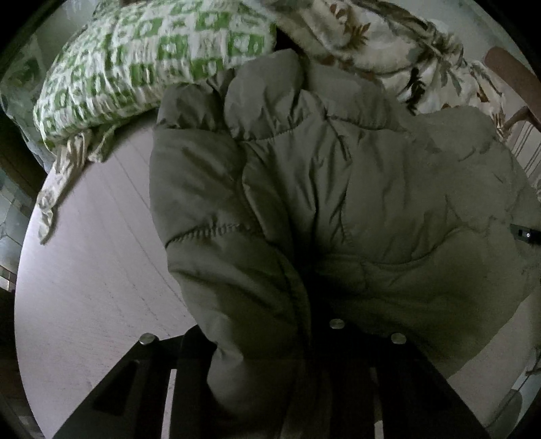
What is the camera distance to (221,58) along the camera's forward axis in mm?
189

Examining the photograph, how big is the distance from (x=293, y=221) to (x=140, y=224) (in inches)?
8.13

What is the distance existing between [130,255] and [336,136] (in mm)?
239

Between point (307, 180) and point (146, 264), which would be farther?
point (146, 264)

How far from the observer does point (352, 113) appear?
106mm

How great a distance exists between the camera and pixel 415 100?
297mm

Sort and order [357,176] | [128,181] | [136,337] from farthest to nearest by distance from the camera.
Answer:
[128,181]
[136,337]
[357,176]

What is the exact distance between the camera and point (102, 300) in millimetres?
175

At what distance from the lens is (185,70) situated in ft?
0.641

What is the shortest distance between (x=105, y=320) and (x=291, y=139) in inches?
10.17

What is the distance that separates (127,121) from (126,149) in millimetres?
66

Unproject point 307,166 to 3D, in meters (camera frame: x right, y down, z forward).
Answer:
(0.019, -0.033, 0.101)

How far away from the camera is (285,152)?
10.8cm

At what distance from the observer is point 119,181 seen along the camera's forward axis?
24.7 cm

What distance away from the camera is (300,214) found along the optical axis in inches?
4.12

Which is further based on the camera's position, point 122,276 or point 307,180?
point 122,276

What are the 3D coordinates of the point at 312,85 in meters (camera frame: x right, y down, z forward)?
(0.031, -0.105, 0.120)
